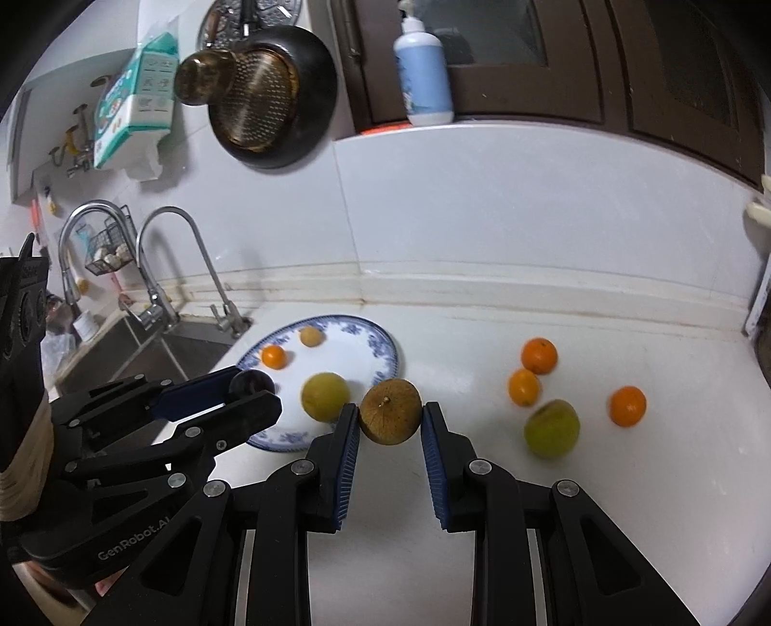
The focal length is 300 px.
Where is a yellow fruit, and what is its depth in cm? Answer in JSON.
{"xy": [312, 335], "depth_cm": 38.0}
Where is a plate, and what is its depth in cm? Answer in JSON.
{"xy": [357, 348], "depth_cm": 36.7}
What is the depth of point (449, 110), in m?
0.28
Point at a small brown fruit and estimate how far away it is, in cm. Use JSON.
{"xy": [392, 407], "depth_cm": 10.9}
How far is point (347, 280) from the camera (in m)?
0.45
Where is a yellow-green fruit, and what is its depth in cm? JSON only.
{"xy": [325, 392], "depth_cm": 26.6}
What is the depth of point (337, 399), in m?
0.27
